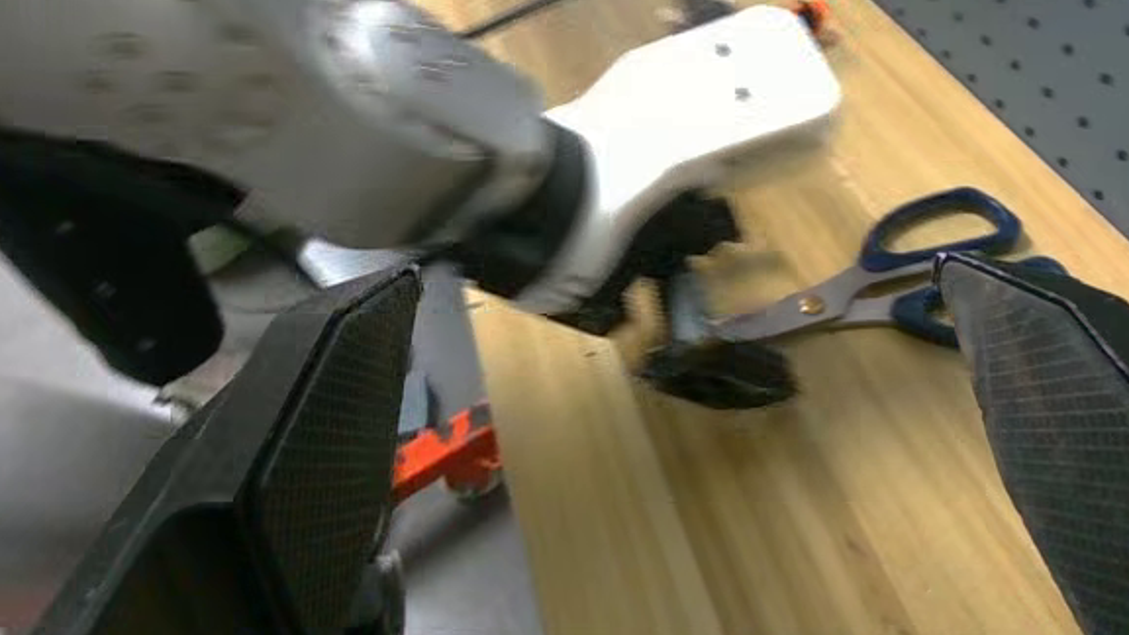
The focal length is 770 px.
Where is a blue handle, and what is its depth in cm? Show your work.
Location: (973, 200)
Opposite edges: (867, 238), (1014, 215)
Apparent size = sqrt((1014 - 867)^2 + (238 - 215)^2) = 149 px
True size ≈ 6.9 cm
Distance = focal length * true size / apparent size = 770 * 6.9 / 149 = 35.7 cm
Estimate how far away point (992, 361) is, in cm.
9.3
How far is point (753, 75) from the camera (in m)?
0.221
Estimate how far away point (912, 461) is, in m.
0.279
